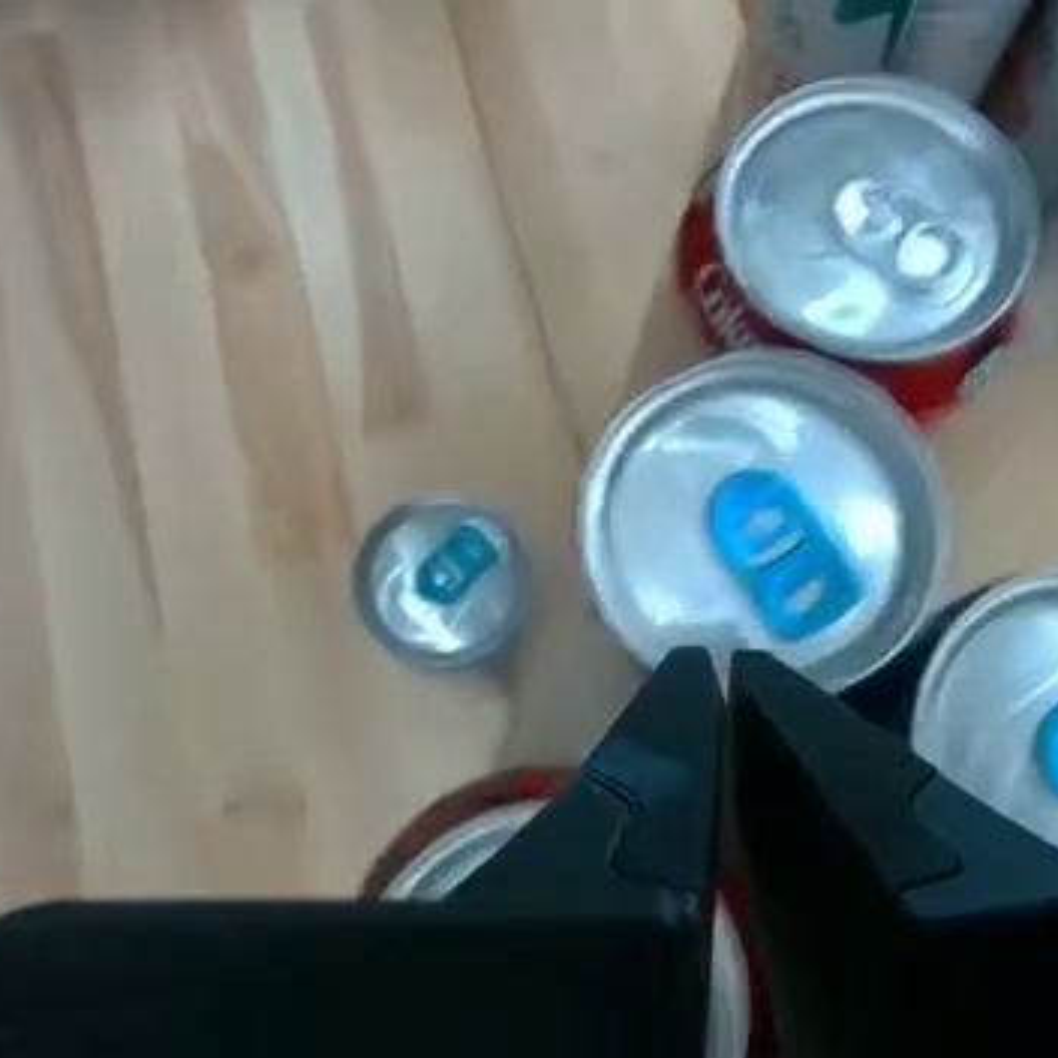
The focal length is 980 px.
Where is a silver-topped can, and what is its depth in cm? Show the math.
Position in the image: (761, 500)
Edges: (584, 492), (945, 535)
Size in the image = √((945 - 584)² + (535 - 492)²) = 364 px
True size ≈ 5.3 cm
Depth = focal length × true size / size in the image = 980 × 5.3 / 364 = 14.3 cm
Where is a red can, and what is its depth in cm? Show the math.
Position in the image: (864, 214)
Edges: (709, 177), (1021, 286)
Size in the image = √((1021 - 709)² + (286 - 177)²) = 330 px
True size ≈ 5.6 cm
Depth = focal length × true size / size in the image = 980 × 5.6 / 330 = 16.6 cm
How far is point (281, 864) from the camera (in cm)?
38.6
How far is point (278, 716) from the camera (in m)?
0.400
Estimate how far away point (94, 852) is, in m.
0.384
